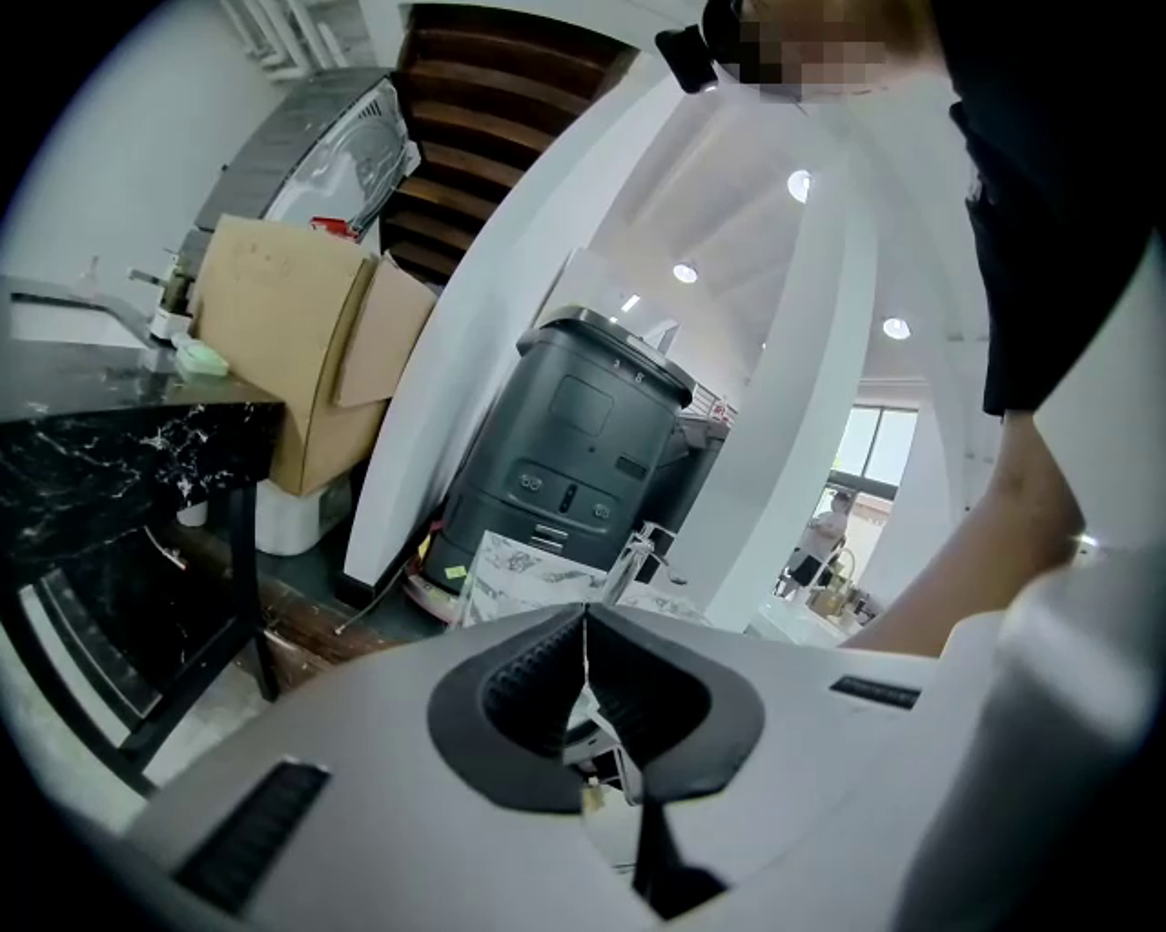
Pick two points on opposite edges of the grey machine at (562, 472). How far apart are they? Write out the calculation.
Physical span ~ 54.3 cm
Opposite edges: (477, 432), (638, 509)
Apparent span = sqrt((638 - 477)**2 + (509 - 432)**2) = 178 px
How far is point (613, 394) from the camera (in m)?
0.747
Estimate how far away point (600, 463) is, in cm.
78.0
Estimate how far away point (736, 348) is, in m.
5.115
